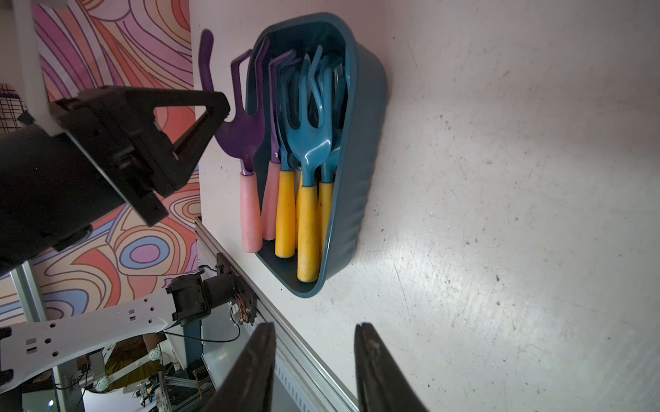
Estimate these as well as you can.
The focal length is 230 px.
Relative to the end effector, the purple rake at 246,142 falls on the left.
Looking through the wrist camera, the vertical separation between the gripper's forward line and the purple rake at 246,142 is 34 mm up.
